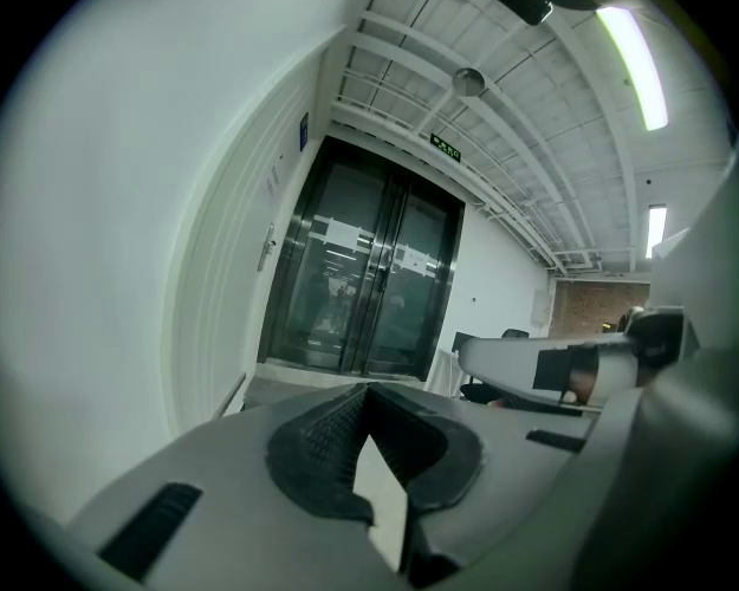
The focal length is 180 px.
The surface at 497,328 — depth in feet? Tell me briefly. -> Somewhere near 7.9 feet.
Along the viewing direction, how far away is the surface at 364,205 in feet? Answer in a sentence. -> It's roughly 5.9 feet from the lens.
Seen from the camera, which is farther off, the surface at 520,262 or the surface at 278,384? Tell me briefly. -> the surface at 520,262
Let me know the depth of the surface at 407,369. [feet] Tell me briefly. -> 6.8 feet.
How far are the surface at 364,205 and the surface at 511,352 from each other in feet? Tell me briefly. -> roughly 6.5 feet
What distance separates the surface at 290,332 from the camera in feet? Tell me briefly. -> Depth: 5.4 feet.
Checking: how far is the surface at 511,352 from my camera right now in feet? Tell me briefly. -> About 0.3 feet from the camera.
